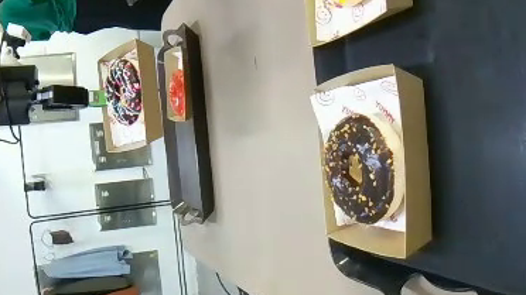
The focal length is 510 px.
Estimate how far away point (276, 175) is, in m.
0.657
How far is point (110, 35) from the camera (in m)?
4.119
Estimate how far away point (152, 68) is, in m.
0.646
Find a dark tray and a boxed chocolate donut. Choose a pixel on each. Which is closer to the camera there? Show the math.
Dark tray: pixel (487, 35), depth ≈ 28.8 cm
Boxed chocolate donut: pixel (371, 109), depth ≈ 37.7 cm
Comparison: 28.8 < 37.7
Closer: dark tray
